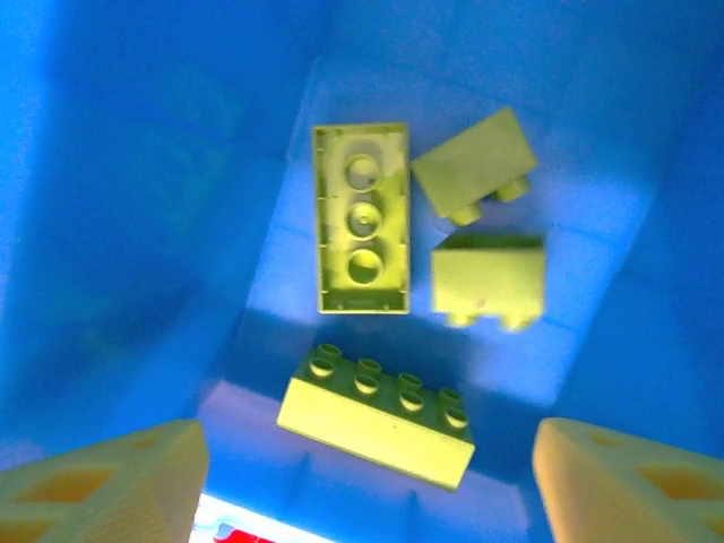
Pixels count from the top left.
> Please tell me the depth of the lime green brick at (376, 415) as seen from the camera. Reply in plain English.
It's about 6 inches away.
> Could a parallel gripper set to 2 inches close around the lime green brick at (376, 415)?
Yes.
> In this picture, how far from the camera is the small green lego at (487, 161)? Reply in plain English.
Roughly 5 inches.
